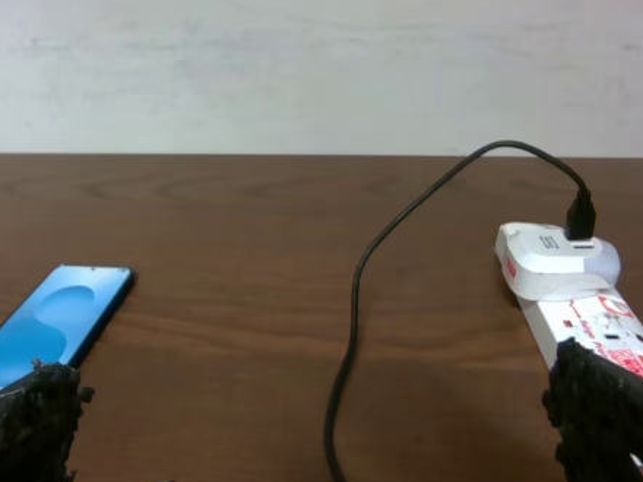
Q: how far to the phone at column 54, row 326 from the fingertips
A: About 0.310 m.
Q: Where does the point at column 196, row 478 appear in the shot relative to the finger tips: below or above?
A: In the shot, the point at column 196, row 478 is below the finger tips.
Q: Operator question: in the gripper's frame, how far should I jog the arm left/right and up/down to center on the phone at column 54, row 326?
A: The in-plane displacement from the gripper axis to the phone at column 54, row 326 amounts to 0.180 m left and 0.139 m down.
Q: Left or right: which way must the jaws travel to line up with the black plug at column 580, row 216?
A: From what I can see, right.
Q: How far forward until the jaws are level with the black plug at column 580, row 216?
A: 0.229 m forward.
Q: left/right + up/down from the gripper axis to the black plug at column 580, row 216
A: Move the gripper 0.194 m right and 0.057 m down.
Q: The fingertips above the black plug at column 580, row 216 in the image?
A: No.
